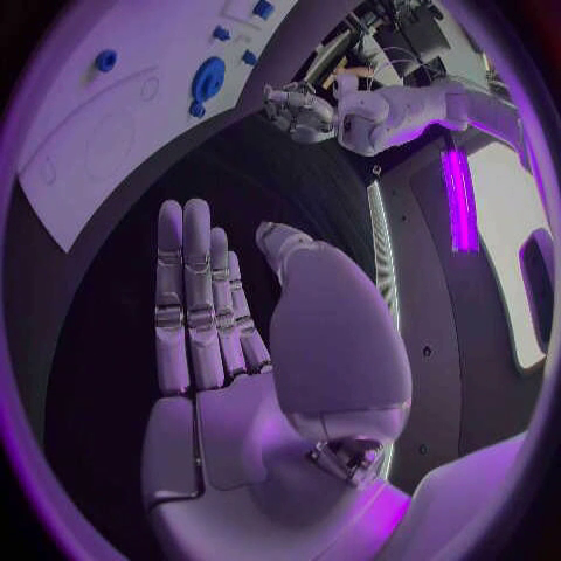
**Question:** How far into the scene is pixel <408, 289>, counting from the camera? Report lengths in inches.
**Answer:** 44.7 in

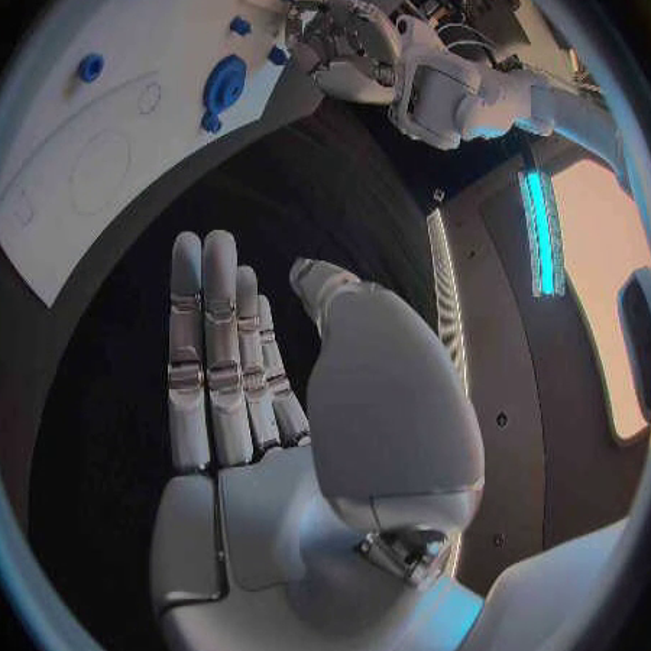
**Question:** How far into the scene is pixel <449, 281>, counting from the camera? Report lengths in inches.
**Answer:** 63.7 in

